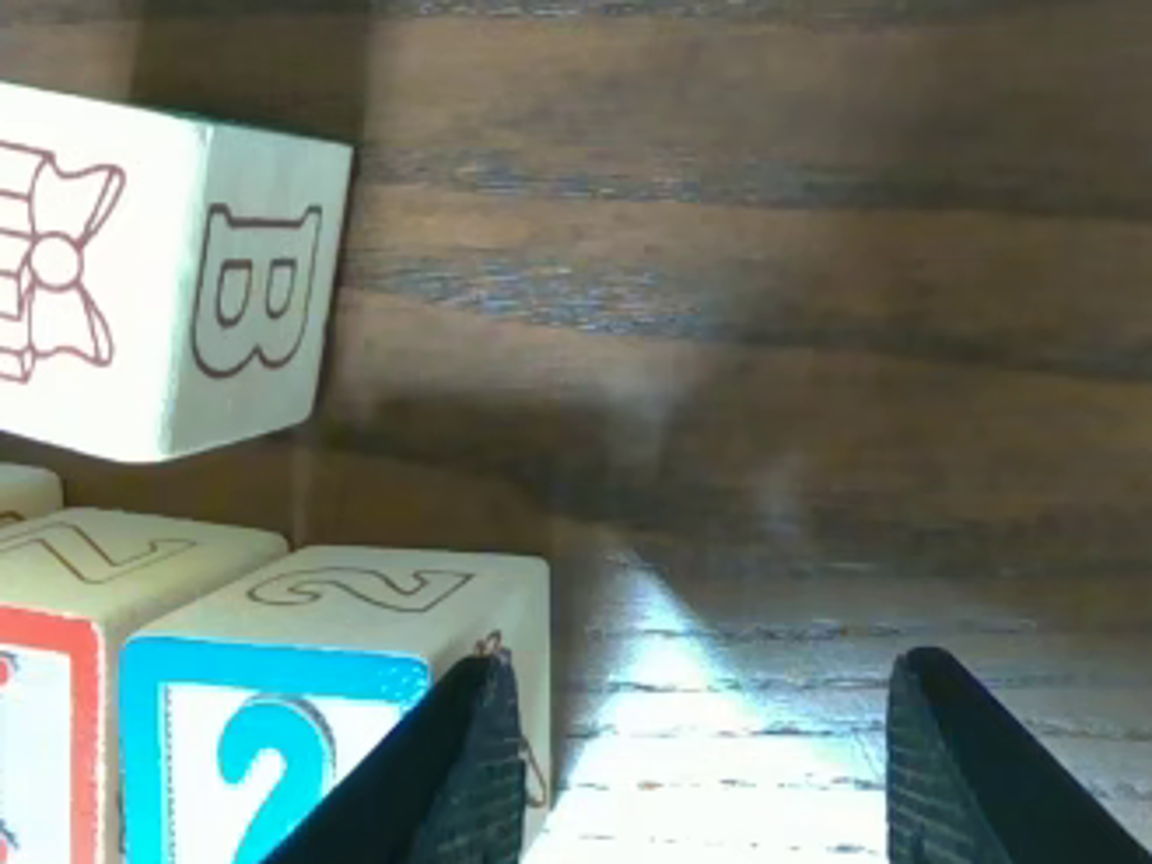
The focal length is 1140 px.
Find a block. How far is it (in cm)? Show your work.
Pixel: (113, 239)
Edges: (74, 445), (134, 111)
Size in pixels = sqrt((134 - 74)^2 + (445 - 111)^2) = 339 px
True size ≈ 2.9 cm
Depth = focal length * true size / size in pixels = 1140 * 2.9 / 339 = 9.8 cm
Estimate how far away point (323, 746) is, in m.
0.09
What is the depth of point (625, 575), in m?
0.12
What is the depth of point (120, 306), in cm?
9.4
